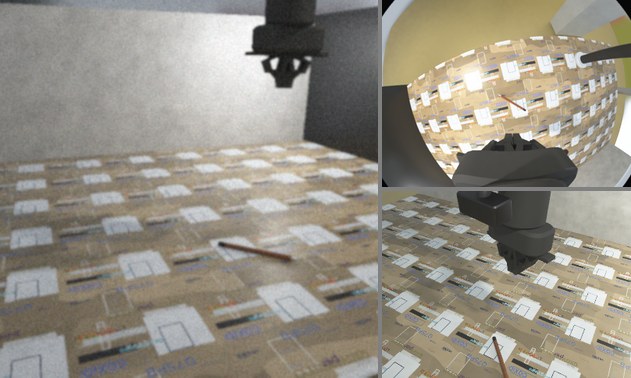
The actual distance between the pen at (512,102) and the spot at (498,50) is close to 22.9 centimeters.
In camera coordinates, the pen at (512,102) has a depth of 36.9 centimeters.
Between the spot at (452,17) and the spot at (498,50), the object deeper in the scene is the spot at (452,17).
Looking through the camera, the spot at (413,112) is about 37.2 centimeters away.
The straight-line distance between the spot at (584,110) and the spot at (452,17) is 214.5 centimeters.
